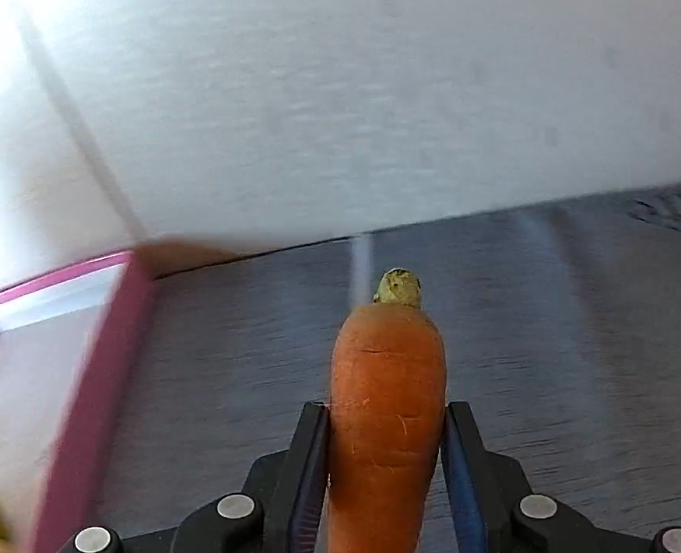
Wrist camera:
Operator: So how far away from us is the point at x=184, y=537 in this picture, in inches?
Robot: Looks like 2.7 inches.
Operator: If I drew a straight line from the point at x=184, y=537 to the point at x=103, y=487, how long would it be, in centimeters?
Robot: ~14.4 centimeters
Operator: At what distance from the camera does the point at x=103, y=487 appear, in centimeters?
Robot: 17.9 centimeters.
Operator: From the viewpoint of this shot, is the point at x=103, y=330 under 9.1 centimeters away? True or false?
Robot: False
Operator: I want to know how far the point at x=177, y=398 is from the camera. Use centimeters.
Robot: Maybe 20.6 centimeters.
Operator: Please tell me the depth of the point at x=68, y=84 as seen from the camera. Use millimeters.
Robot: Looks like 198 millimeters.
